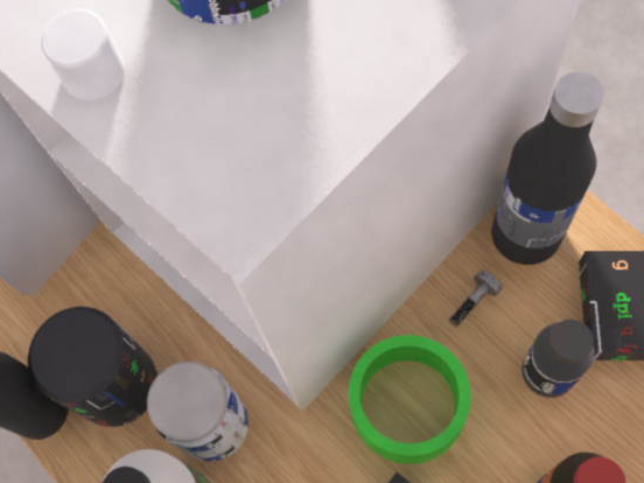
Along the viewing direction, how far away is the bottle at pixel (548,174)? Answer in a sentence.
Answer: That's 62 centimeters.
Along the viewing direction, how far away is the point at (436,218)? Answer in a sentence.
Answer: That's 65 centimeters.
Along the viewing direction, how far away is the box at pixel (634,305)? Answer in a sentence.
Answer: That's 71 centimeters.
Along the viewing direction, how far away is the jar at pixel (197,411)? Answer in a sentence.
Answer: That's 63 centimeters.
Along the viewing direction, how far away is the point at (128,231)? Answer in a sentence.
Answer: That's 79 centimeters.
Along the viewing direction, how far away is the point at (107,363)? Answer in a sentence.
Answer: That's 64 centimeters.
What's the camera's distance to the point at (88,413)? Tell me briefly.
Answer: Looks like 67 centimeters.
